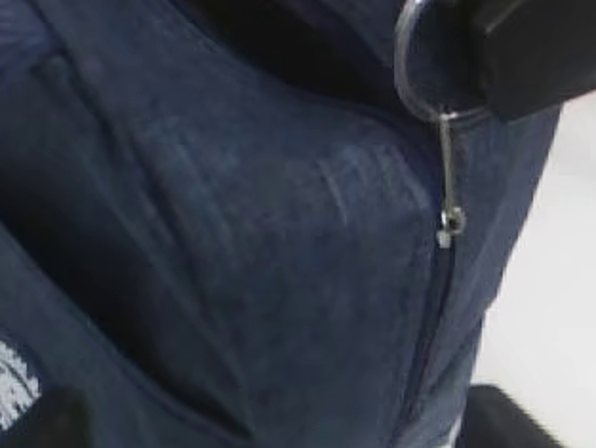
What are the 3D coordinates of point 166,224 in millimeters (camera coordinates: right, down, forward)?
(-21, 0, 145)

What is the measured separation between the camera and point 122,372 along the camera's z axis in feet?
0.598

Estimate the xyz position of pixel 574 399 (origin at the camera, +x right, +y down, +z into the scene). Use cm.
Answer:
(9.9, 6.3, 34.5)

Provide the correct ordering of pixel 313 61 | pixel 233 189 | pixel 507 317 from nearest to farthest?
pixel 233 189, pixel 313 61, pixel 507 317

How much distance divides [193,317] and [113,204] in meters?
0.023

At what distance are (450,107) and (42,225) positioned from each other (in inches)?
3.17

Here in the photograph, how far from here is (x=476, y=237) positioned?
0.591 ft

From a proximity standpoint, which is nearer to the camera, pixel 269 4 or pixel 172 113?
pixel 172 113

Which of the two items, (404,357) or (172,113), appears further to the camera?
(404,357)

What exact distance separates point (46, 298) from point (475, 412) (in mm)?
110

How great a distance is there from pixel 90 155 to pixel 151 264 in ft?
0.068

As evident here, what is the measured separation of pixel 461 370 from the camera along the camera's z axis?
0.782 ft

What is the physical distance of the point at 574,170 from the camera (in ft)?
1.327

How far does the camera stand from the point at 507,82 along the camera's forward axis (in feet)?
0.535

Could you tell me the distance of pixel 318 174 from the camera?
15.3 cm

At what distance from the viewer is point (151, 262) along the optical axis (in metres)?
0.154

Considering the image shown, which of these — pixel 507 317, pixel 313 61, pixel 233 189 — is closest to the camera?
pixel 233 189

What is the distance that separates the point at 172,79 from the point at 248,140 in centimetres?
1.6

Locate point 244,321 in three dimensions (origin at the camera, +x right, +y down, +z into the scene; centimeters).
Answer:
(-0.9, 1.6, 14.9)

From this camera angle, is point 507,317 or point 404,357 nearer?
point 404,357

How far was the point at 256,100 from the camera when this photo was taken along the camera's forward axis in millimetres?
156

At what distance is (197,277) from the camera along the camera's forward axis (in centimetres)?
14.5

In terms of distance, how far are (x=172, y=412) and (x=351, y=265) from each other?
0.047 m
